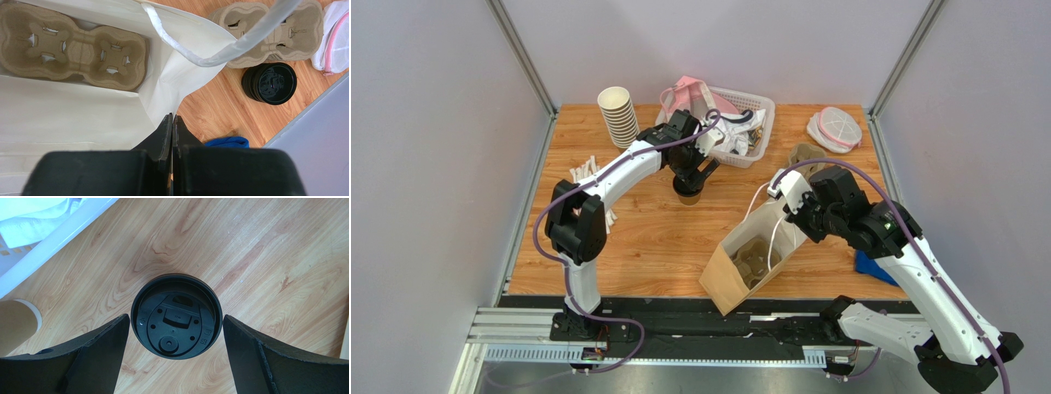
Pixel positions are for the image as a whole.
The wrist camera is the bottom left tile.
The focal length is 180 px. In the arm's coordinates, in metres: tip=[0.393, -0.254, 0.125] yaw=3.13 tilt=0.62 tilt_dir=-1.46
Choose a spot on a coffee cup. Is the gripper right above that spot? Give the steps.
Coffee cup: pixel (16, 326)
Spot straight below the gripper: (177, 316)
Offset right in the image ~ -0.226 m
Offset up in the image ~ -0.044 m
Image right, in the arm's axes = (cos(yaw), sin(yaw)) = (cos(3.13), sin(3.13)) = (-1.000, 0.012)
Image up, in the arm's axes = (-sin(yaw), cos(yaw)) = (-0.012, -1.000)
Move = offset right * image right + offset up * image up = -0.226 * (-1.000, 0.012) + (-0.044) * (-0.012, -1.000) = (0.227, 0.041) m
Target = tip + move = (0.393, -0.254) + (0.227, 0.041) = (0.620, -0.213) m
Length of the move = sqrt(0.227**2 + 0.041**2) = 0.231 m
Lined up (within 0.02 m)? 0.231 >= 0.02, so no
